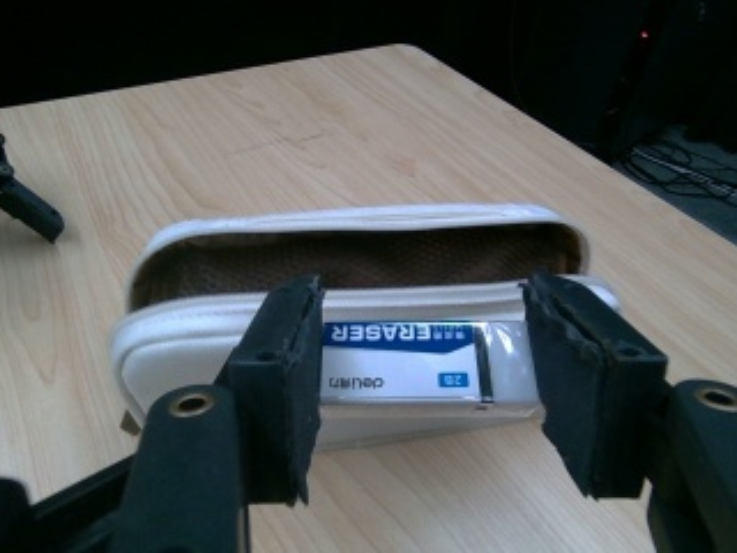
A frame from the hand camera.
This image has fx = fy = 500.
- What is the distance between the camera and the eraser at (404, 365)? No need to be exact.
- 99 mm
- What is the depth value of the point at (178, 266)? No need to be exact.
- 212 mm
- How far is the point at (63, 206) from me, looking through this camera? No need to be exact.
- 367 mm
